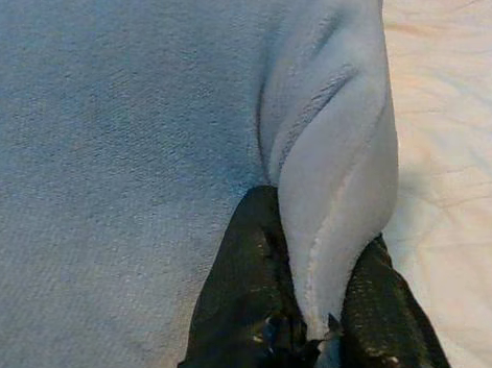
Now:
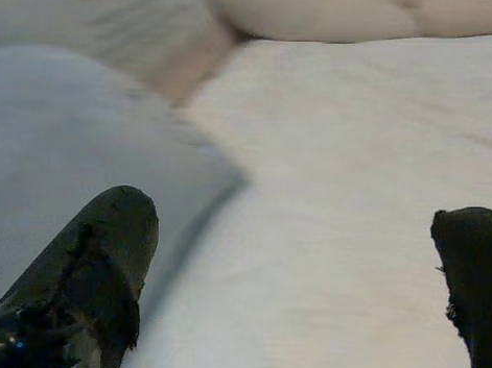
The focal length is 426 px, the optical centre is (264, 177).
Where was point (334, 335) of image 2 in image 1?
hidden
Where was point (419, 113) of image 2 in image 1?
hidden
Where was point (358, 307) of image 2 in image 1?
hidden
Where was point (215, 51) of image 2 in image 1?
hidden
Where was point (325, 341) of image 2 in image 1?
hidden
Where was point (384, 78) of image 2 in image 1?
out of view
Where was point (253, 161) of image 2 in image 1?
hidden
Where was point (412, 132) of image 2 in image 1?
hidden
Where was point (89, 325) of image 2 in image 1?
on the gripper
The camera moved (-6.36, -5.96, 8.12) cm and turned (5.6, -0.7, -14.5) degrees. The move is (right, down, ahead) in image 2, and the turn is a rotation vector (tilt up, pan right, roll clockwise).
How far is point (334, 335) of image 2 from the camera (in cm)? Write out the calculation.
Match in image 1: hidden, so can't triangulate
Estimated depth ≈ 30.4 cm
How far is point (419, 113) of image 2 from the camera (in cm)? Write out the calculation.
Match in image 1: hidden, so can't triangulate
Estimated depth ≈ 63.2 cm
